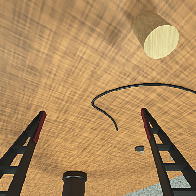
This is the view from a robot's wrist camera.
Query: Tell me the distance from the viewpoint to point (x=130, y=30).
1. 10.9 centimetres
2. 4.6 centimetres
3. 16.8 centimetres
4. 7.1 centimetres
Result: 3
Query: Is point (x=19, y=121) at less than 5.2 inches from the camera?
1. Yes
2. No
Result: 2
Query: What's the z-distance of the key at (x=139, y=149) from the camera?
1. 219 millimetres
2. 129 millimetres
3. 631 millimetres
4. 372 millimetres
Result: 4
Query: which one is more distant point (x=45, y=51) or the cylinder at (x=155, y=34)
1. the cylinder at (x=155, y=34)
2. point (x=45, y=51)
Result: 2
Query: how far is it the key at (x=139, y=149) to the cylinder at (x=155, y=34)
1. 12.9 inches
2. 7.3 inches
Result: 1
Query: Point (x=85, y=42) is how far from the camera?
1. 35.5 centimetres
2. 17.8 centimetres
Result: 2
